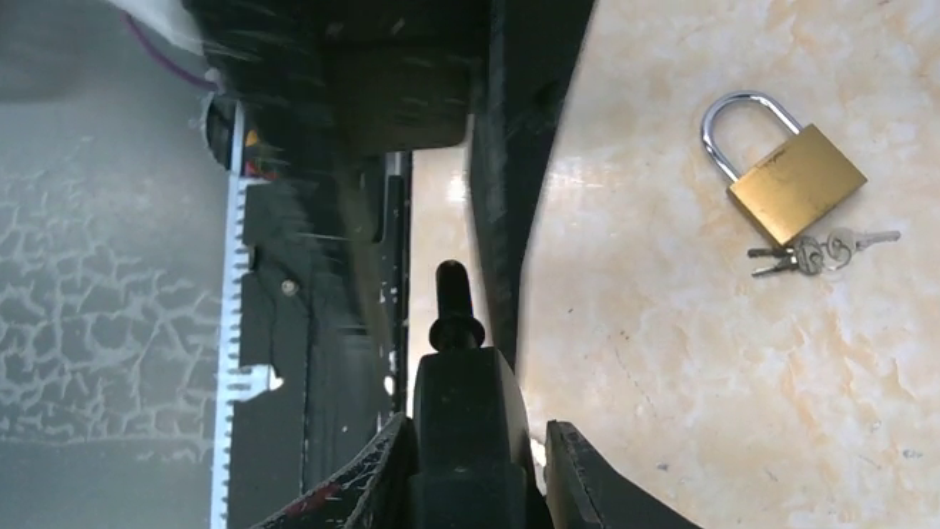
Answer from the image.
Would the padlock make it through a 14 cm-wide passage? Yes
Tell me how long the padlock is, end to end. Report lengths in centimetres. Approximately 10.0 cm.
